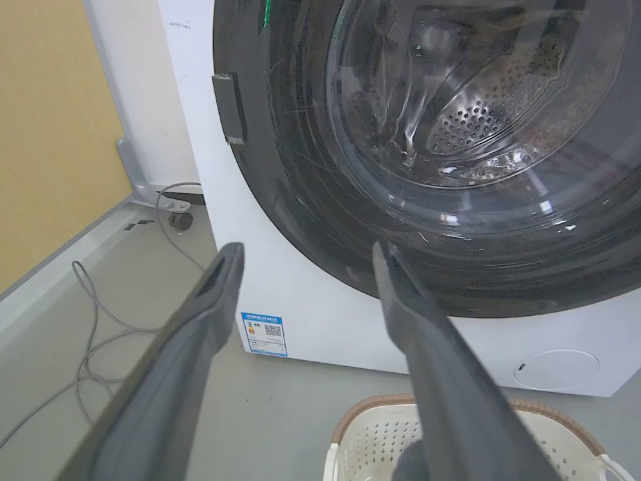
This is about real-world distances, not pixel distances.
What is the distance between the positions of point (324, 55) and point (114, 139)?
2.811ft

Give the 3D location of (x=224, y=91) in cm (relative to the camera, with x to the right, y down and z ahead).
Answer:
(-8.3, -12.8, 27.3)

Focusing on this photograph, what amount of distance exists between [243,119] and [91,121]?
77.7cm

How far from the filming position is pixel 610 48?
269mm

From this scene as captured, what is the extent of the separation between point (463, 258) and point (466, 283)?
29 mm

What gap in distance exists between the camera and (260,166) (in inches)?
12.60

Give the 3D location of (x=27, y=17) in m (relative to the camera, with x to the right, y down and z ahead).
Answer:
(-0.614, -0.469, 0.622)

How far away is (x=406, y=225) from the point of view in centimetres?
36.5

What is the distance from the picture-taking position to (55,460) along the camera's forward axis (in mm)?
484

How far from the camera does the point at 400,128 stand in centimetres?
35.4

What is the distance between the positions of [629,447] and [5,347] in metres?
1.158

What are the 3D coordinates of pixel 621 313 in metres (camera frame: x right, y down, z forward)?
(0.375, 0.091, 0.397)

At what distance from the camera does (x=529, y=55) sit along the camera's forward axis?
0.961 feet

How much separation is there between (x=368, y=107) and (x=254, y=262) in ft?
0.806

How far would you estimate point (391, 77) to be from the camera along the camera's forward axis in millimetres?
321

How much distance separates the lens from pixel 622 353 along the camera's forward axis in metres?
0.439

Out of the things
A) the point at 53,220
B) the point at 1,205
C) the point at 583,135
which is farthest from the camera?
the point at 53,220

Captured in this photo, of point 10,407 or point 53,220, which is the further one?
point 53,220

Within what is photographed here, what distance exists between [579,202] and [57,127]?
1.001 meters

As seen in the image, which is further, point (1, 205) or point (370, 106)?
point (1, 205)

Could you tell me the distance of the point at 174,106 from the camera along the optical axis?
88.7 cm

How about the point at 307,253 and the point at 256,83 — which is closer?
the point at 256,83

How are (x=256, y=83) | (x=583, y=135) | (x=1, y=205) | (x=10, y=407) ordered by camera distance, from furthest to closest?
(x=1, y=205) → (x=10, y=407) → (x=583, y=135) → (x=256, y=83)
